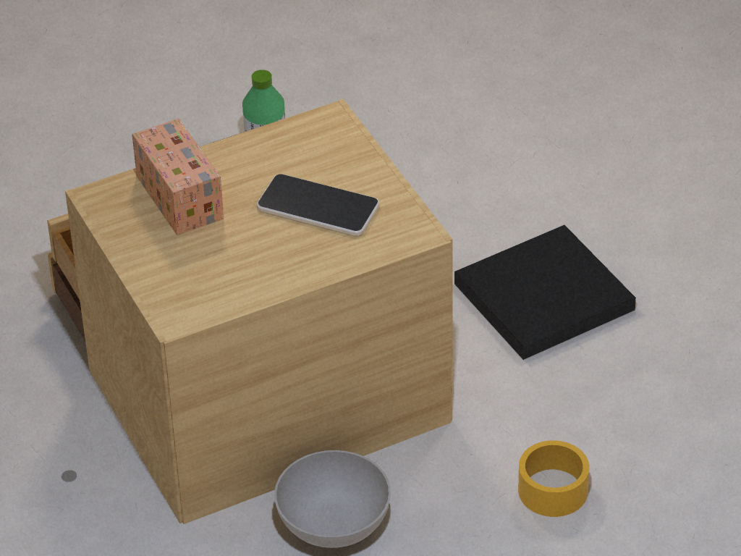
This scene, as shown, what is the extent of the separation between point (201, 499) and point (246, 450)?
0.091 m

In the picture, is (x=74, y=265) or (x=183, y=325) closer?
(x=183, y=325)

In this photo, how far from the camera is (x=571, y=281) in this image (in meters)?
3.686

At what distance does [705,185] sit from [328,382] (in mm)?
807

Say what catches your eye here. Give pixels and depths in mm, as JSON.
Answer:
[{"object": "box", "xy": [178, 176], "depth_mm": 3286}]

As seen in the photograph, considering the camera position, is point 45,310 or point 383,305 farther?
point 45,310

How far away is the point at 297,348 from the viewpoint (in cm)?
328.7

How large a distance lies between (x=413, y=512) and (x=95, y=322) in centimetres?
49.8

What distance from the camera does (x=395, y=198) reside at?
3.359 m

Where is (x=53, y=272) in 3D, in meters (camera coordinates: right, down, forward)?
(-0.454, -0.008, 3.685)

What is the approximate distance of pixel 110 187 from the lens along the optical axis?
338.6 cm

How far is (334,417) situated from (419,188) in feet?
1.913

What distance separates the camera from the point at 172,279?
3.255m

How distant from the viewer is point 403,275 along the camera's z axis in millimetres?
3293

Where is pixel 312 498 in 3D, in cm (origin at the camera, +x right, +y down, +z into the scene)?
(-7.7, 29.2, 341.6)

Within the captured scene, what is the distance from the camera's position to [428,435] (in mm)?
3508

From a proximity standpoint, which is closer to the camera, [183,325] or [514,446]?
[183,325]

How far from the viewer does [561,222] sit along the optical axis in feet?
12.521
